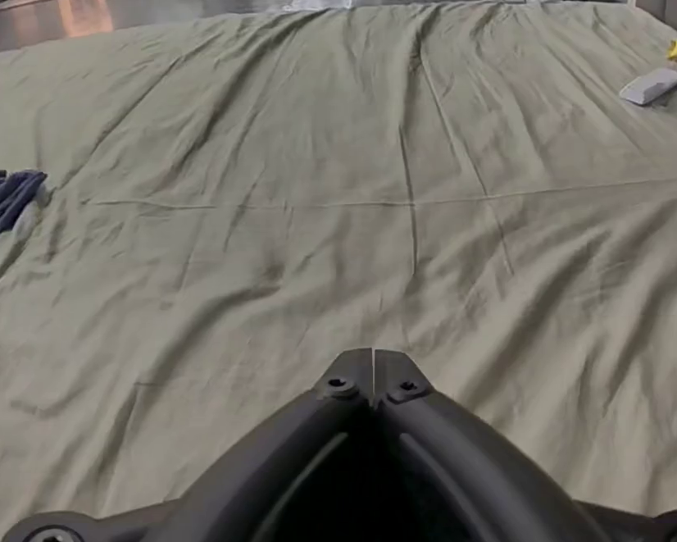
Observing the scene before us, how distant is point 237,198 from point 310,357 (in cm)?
20.6

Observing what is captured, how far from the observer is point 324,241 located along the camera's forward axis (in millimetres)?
417

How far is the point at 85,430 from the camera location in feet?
0.965

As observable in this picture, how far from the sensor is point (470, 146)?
506 millimetres

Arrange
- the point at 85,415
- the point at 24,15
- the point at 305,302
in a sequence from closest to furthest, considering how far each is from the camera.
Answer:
the point at 85,415 → the point at 305,302 → the point at 24,15

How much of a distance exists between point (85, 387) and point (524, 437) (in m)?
0.305

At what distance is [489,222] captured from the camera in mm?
414

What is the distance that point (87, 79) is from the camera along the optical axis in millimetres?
776

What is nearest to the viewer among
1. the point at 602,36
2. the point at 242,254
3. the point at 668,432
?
the point at 668,432

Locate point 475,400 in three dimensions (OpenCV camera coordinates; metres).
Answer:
(0.088, 0.089, 0.297)

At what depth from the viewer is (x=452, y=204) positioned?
43.7 centimetres

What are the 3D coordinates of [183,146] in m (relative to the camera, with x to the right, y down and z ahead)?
(-0.198, -0.149, 0.551)

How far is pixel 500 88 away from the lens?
60.3 centimetres

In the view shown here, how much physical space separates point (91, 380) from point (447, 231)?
323 mm

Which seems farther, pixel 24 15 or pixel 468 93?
pixel 24 15

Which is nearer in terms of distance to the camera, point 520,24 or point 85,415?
point 85,415

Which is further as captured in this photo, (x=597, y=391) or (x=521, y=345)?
(x=521, y=345)

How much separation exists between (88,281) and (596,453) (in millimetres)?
423

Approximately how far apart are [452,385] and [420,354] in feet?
0.110

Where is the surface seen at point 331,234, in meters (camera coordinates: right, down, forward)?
(-0.006, -0.032, 0.422)

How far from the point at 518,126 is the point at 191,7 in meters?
3.673

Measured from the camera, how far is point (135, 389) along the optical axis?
319mm

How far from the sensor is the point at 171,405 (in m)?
0.311
